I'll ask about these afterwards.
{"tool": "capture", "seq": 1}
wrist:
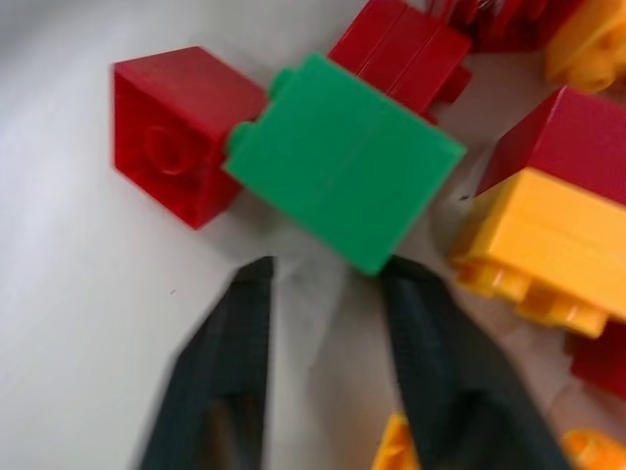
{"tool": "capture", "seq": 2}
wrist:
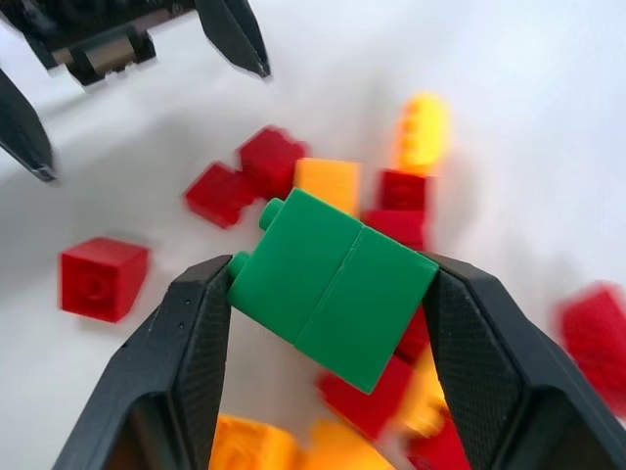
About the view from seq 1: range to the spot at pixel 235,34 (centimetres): 11.5
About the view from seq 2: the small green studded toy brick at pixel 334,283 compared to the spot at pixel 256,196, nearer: small green studded toy brick at pixel 334,283
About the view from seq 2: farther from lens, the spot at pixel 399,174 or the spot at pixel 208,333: spot at pixel 399,174
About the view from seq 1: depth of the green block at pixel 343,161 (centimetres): 7.7
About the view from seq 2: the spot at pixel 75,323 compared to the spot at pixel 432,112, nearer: spot at pixel 75,323
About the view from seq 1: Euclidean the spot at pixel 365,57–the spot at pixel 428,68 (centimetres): 1.5
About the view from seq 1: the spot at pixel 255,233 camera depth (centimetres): 10.7
